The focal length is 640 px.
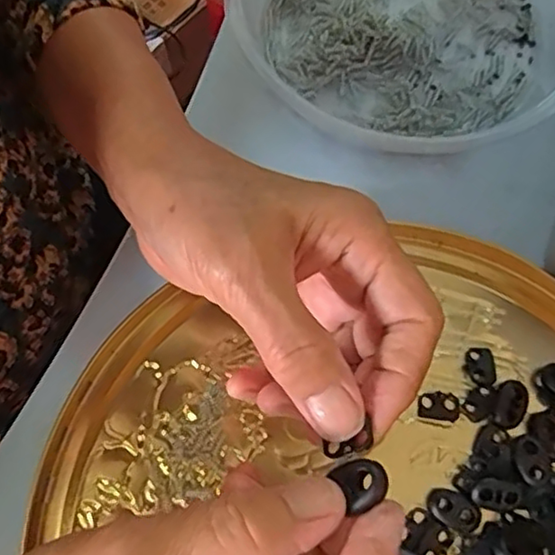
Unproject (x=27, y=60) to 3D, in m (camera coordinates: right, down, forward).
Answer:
(-0.124, -0.108, 0.305)

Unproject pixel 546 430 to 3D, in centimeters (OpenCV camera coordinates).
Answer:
(12.2, 6.9, 30.8)

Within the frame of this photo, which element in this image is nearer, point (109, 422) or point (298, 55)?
point (109, 422)

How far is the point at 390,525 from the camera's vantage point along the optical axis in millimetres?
193

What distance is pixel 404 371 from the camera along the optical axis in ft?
0.70

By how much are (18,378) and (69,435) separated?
94 mm

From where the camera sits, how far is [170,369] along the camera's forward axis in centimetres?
31.3

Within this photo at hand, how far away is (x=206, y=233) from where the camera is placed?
0.21 metres

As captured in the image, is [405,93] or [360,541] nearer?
[360,541]

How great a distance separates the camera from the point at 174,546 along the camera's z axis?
0.598ft

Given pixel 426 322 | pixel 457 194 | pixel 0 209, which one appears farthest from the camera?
pixel 457 194

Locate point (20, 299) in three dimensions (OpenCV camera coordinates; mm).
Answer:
(-147, 12, 356)

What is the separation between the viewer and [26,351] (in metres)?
0.37

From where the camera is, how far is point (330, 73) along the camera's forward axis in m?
0.35

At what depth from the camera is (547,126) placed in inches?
12.84

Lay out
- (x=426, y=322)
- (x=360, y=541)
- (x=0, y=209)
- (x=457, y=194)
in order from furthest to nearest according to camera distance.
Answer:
(x=457, y=194), (x=0, y=209), (x=426, y=322), (x=360, y=541)

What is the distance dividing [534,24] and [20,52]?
28.0 centimetres

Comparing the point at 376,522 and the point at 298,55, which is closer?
the point at 376,522

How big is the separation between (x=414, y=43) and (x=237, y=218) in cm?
20.0

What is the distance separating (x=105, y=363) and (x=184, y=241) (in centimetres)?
12.7

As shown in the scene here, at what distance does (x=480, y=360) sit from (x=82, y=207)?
26.7 centimetres

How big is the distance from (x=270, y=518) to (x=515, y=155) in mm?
232

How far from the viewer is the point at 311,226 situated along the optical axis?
21.6 cm
